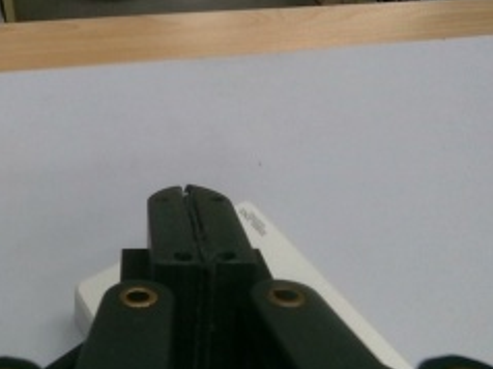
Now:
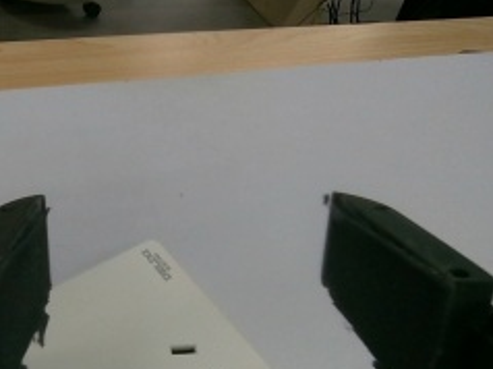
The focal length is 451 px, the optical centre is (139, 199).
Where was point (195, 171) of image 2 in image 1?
[271, 143]
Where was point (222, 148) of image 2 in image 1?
[295, 122]
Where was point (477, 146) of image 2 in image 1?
out of view
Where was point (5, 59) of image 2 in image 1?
[83, 35]
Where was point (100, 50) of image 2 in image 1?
[170, 28]
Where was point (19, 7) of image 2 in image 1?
out of view
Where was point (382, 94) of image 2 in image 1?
[445, 73]
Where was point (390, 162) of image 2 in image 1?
[453, 139]
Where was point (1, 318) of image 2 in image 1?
on the gripper
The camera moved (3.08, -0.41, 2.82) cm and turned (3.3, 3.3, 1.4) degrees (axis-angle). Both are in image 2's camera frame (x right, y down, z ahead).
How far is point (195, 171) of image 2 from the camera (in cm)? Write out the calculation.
Match in image 1: (271, 143)
Lens distortion: small
With the camera's turn undone = (271, 143) rotated by (-3.3, -3.3, -1.4) degrees = (242, 167)
Shift in x = 242 - 195 = 47 px
Pixels from centre = 242 - 139 = 103 px
Depth = (focal length * move right - pixels from centre * move ahead) / shift = (451 * 3.08 - 103 * 2.82) / 47 = (1389.08 - 290.46) / 47 = 1098.62 / 47 = 23.4 cm
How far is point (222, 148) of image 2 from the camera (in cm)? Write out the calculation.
Match in image 1: (295, 122)
Lens distortion: small
With the camera's turn undone = (295, 122) rotated by (-3.3, -3.3, -1.4) degrees = (264, 146)
Shift in x = 264 - 222 = 42 px
Pixels from centre = 264 - 139 = 125 px
Depth = (focal length * move right - pixels from centre * move ahead) / shift = (451 * 3.08 - 125 * 2.82) / 42 = (1389.08 - 352.5) / 42 = 1036.58 / 42 = 24.7 cm
